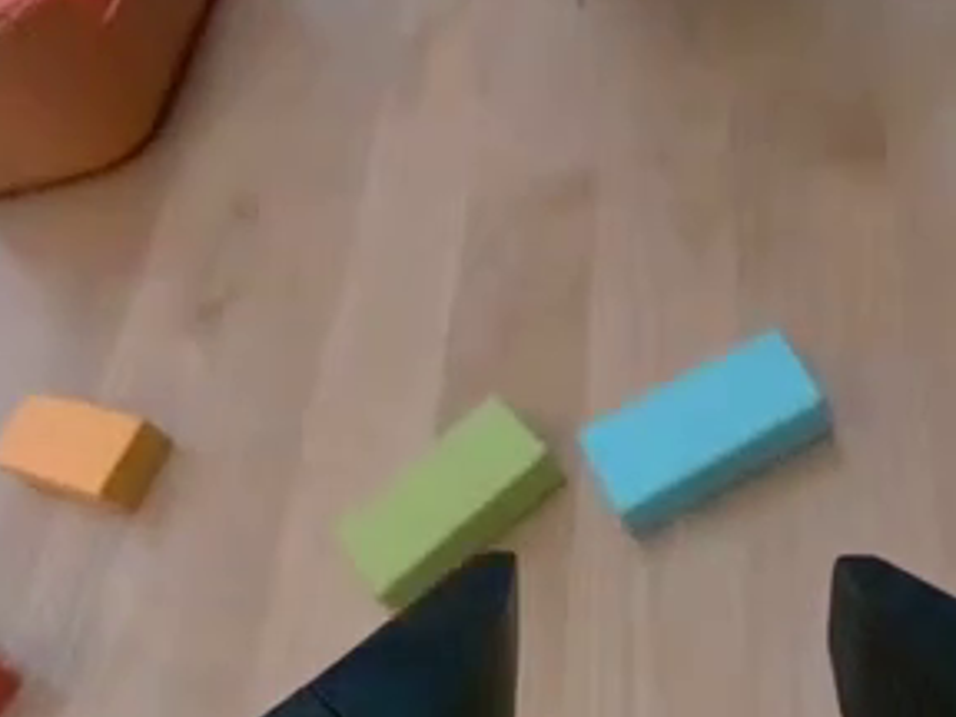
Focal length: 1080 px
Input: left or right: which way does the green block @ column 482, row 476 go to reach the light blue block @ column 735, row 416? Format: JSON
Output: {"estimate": "right"}
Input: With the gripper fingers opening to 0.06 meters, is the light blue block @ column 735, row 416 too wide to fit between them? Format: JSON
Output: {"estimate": false}
